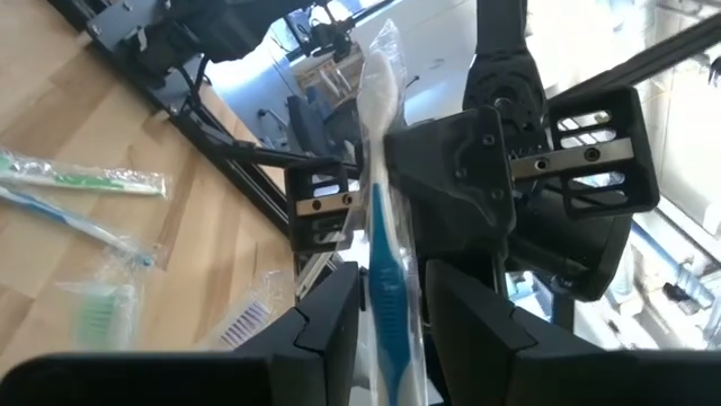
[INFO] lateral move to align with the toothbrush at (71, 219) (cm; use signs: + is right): -24.7
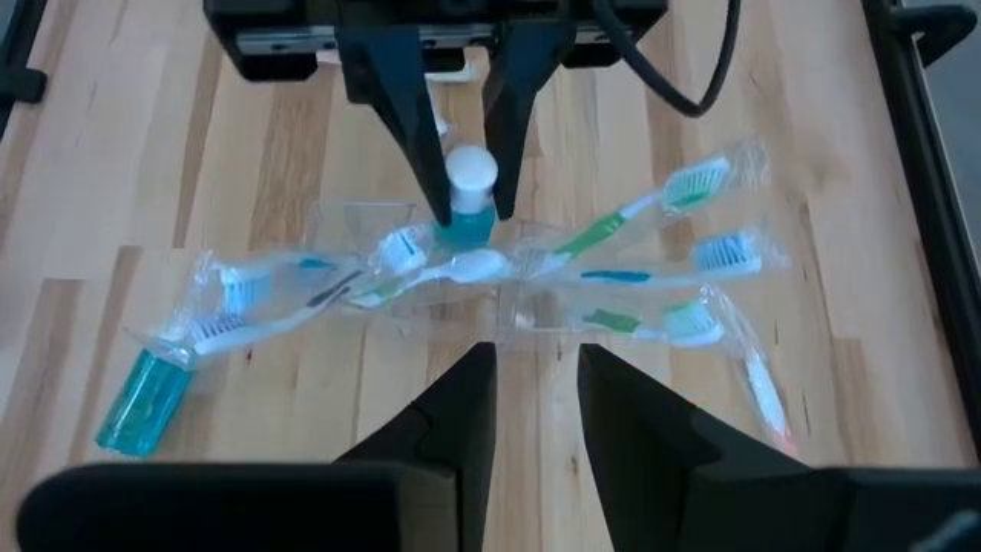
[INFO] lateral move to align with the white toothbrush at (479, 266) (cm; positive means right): -1.6
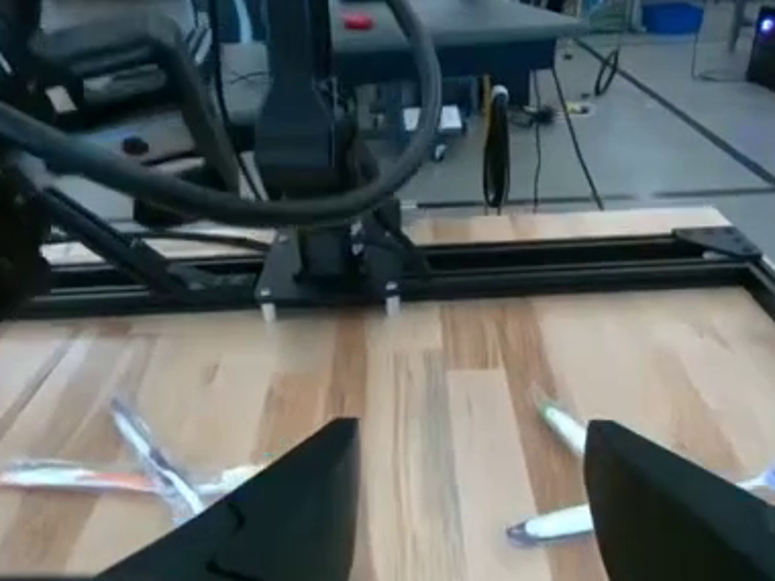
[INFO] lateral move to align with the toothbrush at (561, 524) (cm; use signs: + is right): 7.2
